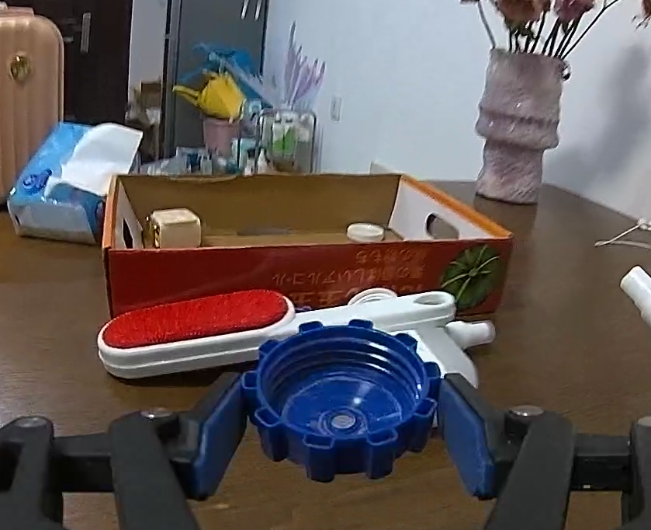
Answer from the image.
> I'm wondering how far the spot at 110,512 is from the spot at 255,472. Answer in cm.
8.0 cm
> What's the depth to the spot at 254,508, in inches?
10.5 in
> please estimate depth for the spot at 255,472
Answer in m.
0.292 m
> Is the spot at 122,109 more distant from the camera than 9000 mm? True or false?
false
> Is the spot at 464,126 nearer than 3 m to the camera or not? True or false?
true
